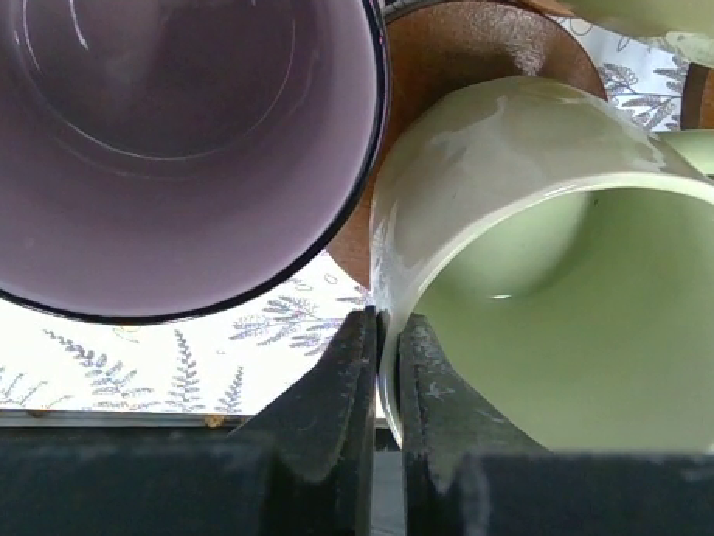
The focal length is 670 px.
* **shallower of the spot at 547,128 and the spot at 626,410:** The spot at 547,128.
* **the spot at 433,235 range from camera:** 128mm.
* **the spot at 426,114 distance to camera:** 200mm.
